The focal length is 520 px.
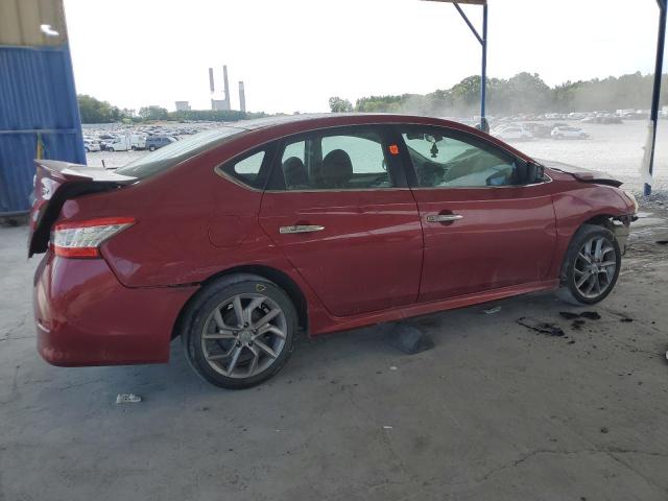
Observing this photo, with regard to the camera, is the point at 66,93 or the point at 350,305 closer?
the point at 350,305

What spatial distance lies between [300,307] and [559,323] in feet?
7.09

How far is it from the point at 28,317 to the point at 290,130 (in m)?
2.97

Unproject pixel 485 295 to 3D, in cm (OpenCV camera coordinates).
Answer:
(114, 34, 389)

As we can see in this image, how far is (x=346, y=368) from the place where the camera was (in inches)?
137

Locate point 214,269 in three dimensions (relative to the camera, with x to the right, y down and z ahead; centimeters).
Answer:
(-68, 11, 296)

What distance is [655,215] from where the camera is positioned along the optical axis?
8188 mm

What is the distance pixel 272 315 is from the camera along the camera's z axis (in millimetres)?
3207

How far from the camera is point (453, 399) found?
10.0 ft

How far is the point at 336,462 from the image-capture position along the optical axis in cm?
252

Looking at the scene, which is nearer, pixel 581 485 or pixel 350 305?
pixel 581 485

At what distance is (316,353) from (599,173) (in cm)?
295

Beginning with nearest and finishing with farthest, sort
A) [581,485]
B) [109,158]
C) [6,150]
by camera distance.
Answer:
[581,485], [6,150], [109,158]

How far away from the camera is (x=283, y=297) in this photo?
3.20m

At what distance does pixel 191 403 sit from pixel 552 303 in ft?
10.4

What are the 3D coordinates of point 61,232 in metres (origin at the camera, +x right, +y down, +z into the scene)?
(-1.45, -0.10, 2.75)

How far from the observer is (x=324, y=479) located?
2410mm

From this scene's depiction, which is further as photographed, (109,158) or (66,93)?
(109,158)

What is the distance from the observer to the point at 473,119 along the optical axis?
14.3m

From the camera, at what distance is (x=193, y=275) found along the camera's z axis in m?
2.91

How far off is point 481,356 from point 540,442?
39.1 inches

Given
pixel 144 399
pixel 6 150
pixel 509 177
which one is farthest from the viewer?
pixel 6 150

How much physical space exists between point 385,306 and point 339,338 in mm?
607
